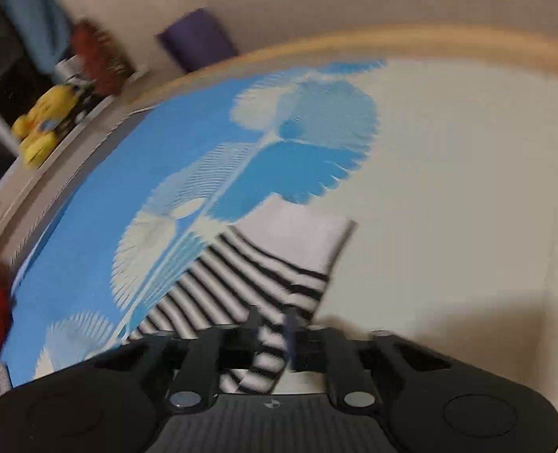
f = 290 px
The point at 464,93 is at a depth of 0.269 meters.
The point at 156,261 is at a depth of 0.321 meters.
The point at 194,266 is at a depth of 0.272 meters.
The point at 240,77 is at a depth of 0.604 meters.
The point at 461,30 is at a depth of 0.305 meters.
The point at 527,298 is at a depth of 0.131 meters.
